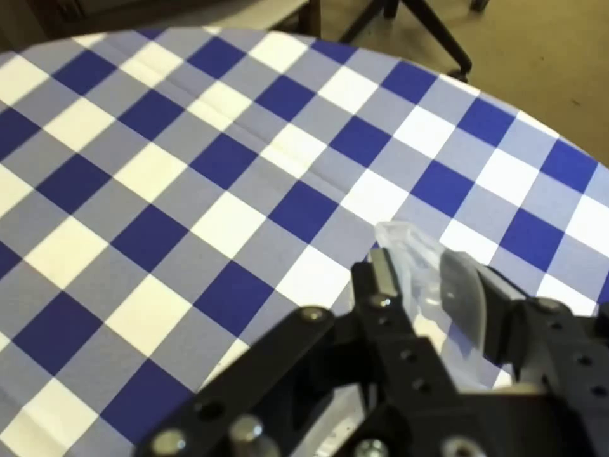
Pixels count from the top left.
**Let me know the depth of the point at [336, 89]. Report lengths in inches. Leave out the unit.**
17.4

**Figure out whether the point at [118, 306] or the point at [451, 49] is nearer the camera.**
point at [118, 306]

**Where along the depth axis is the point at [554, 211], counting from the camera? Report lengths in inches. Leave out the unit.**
14.9

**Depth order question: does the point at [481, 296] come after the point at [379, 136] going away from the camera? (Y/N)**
N

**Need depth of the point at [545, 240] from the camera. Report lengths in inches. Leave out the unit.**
14.4

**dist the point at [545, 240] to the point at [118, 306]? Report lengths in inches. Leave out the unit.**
13.1

